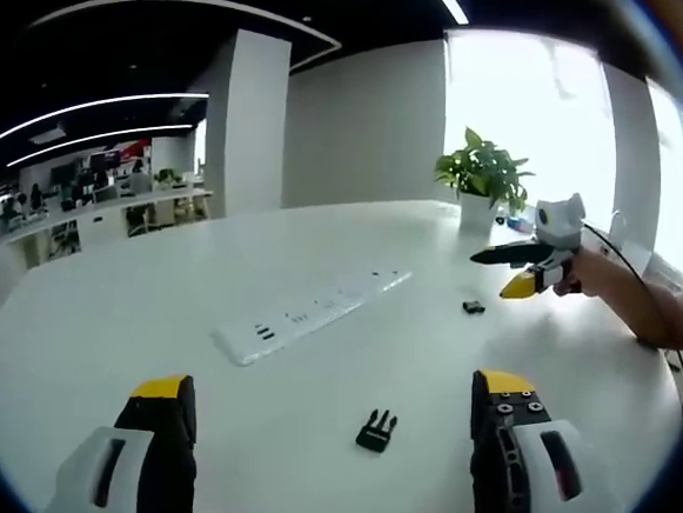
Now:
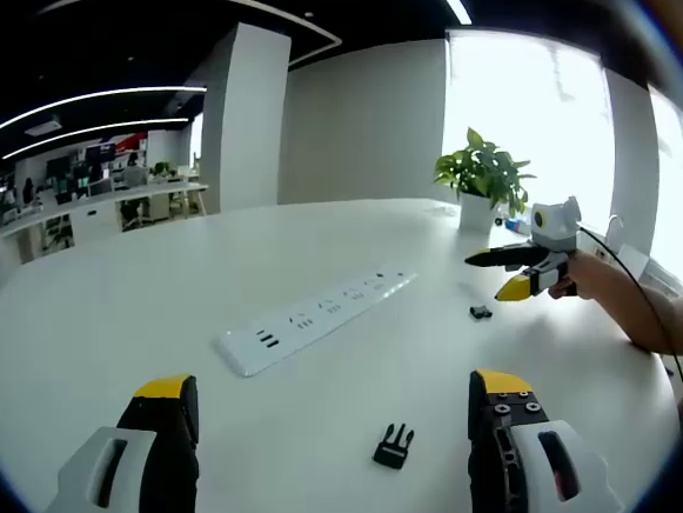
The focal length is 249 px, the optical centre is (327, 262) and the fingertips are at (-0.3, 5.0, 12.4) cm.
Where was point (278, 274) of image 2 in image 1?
[276, 274]
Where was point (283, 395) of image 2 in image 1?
[276, 383]
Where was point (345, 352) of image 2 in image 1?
[337, 344]
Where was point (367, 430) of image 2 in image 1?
[353, 415]
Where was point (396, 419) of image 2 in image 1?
[382, 406]
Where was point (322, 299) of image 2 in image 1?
[318, 296]
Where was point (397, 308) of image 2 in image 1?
[393, 304]
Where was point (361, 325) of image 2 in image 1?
[356, 319]
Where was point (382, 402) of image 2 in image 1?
[374, 392]
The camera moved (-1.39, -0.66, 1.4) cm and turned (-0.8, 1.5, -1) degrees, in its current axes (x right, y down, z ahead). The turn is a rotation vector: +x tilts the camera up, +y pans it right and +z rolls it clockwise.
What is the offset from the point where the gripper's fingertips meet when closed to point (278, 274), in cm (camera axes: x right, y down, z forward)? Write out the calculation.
Same point in image 1: (276, 274)
Lens distortion: small
Corrected for the turn = (276, 274) rotated by (0.8, -1.5, 1) degrees = (269, 270)
Disparity in x = 269 − 278 = -9 px, too small to triangulate
Depth ≈ 34.7 cm
Right of the camera ≈ -7.0 cm
Down from the camera ≈ 1.8 cm
From the fingertips = (right, down, depth) − fingertips = (-7.0, 1.8, 34.7) − (-0.3, 5.0, 12.4) = (-6.7, -3.2, 22.3) cm
Would the fingertips close on that exact spot? no
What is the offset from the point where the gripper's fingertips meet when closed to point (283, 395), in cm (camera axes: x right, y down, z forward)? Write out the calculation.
Same point in image 1: (276, 383)
Lens distortion: too large to triangulate
Depth ≈ 16.0 cm
Right of the camera ≈ -3.2 cm
Down from the camera ≈ 9.7 cm
From the fingertips = (right, down, depth) − fingertips = (-3.2, 9.7, 16.0) − (-0.3, 5.0, 12.4) = (-2.9, 4.7, 3.6) cm
Would the fingertips close on that exact spot? no
